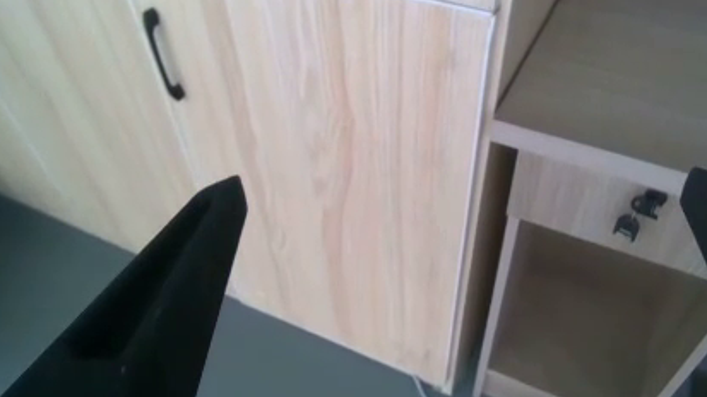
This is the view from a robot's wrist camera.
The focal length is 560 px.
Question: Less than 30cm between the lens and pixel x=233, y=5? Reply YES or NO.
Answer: NO.

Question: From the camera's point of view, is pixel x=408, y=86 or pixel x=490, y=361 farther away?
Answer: pixel x=490, y=361

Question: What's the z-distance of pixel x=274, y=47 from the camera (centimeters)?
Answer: 60.3

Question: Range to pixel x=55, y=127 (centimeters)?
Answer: 94.8

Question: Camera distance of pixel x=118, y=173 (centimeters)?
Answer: 95.1

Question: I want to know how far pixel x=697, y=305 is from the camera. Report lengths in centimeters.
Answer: 69.8

